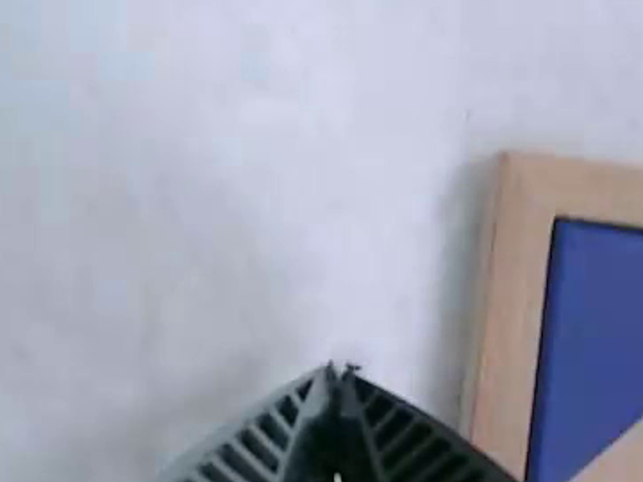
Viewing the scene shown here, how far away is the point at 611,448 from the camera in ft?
0.456

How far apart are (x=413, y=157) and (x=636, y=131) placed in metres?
0.041

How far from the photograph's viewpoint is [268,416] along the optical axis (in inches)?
4.42

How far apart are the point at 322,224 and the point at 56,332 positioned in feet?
0.151

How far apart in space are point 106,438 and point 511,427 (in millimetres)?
67

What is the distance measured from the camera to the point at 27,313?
132 mm

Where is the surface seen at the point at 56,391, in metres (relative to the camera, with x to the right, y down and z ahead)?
(-0.042, 0.024, 0.132)

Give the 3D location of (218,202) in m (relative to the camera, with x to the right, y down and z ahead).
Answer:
(-0.017, -0.006, 0.135)

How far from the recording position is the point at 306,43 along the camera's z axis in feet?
0.452

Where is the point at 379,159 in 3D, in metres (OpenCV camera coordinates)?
(0.010, -0.014, 0.138)

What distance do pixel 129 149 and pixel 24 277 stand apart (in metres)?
0.026

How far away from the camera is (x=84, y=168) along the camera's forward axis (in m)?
0.134

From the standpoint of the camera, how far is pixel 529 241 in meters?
0.138

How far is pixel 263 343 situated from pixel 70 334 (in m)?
0.030

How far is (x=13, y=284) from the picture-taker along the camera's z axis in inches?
5.20

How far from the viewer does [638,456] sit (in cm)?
13.9

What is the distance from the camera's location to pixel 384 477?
10.1cm

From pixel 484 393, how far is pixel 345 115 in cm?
5.4
